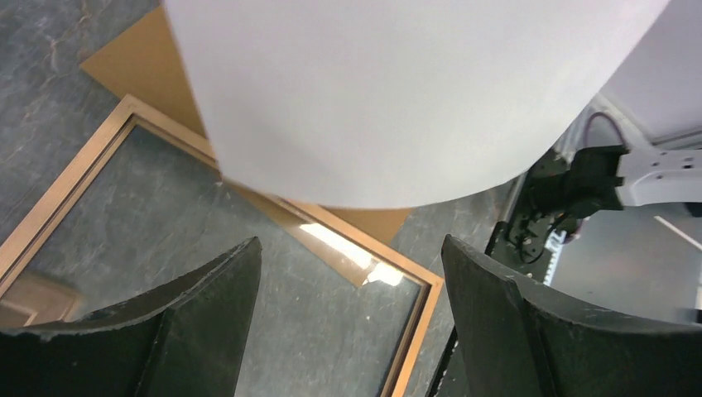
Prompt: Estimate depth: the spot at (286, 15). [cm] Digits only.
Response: 14.1

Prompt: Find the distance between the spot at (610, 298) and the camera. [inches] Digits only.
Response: 25.1

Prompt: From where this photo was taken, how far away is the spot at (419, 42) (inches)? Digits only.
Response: 6.2

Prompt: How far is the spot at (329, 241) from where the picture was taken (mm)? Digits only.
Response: 451

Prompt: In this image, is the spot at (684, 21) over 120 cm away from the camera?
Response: no

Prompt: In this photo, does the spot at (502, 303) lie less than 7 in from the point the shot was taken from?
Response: yes

